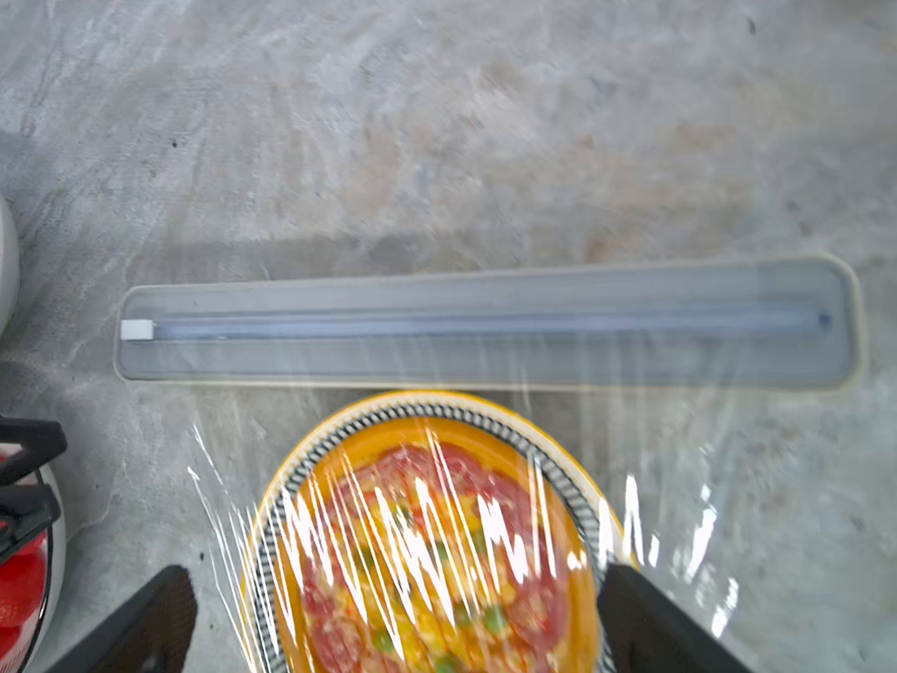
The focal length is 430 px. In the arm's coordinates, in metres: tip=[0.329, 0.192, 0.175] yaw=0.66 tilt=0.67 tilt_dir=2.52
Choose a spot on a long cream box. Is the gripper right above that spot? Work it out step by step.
Long cream box: pixel (481, 325)
Where the gripper would land: (467, 492)
Gap right in the image ≈ 0.012 m
Gap up in the image ≈ 0.077 m
Image right, in the arm's axes = (cos(yaw), sin(yaw)) = (cos(0.66), sin(0.66)) = (0.790, 0.613)
Image up, in the arm's axes = (-sin(yaw), cos(yaw)) = (-0.613, 0.790)
Move = gap right × image right + gap up × image up = 0.012 × (0.790, 0.613) + 0.077 × (-0.613, 0.790) = (-0.038, 0.068) m
Target = tip + move = (0.329, 0.192) + (-0.038, 0.068) = (0.291, 0.260) m
Distance to move = √((-0.038)² + 0.068²) = 0.078 m
Lined up (within 0.02 m)? 0.078 ≥ 0.02, so no
